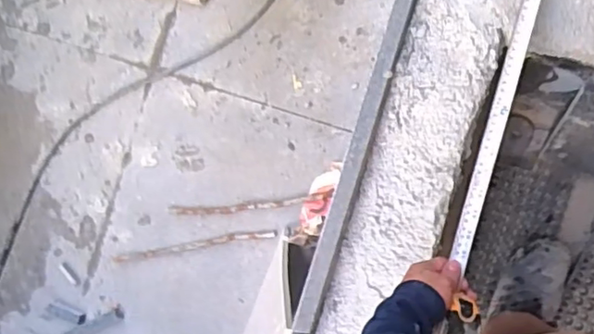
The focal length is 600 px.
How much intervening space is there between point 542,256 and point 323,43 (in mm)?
579

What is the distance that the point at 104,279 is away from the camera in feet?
4.103

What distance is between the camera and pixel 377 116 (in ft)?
2.416

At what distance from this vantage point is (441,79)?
0.746 metres

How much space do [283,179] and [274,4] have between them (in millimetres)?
333

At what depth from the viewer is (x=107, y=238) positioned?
125.0 cm

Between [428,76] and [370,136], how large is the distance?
0.107 meters

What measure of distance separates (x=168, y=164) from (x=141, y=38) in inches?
10.07

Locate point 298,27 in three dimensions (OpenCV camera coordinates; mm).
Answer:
(9, -263, 1162)

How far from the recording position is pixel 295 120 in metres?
1.154

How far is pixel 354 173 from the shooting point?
0.744 metres

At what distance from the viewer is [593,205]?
3.759 ft

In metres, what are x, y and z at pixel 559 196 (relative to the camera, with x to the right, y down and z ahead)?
(0.531, 0.059, 1.162)

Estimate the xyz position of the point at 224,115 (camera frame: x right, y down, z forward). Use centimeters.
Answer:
(-13.3, -9.9, 119.6)

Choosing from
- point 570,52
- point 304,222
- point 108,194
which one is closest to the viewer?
point 570,52

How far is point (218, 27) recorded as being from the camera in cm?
119.9

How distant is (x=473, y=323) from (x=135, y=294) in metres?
0.782

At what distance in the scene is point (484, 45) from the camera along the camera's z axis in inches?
28.86

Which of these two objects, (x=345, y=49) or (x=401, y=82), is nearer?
(x=401, y=82)

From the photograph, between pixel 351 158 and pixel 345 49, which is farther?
pixel 345 49

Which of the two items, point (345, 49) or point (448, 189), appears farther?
point (345, 49)

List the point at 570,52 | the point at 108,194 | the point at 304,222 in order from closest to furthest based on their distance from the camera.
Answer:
1. the point at 570,52
2. the point at 304,222
3. the point at 108,194

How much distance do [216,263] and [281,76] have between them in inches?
15.00
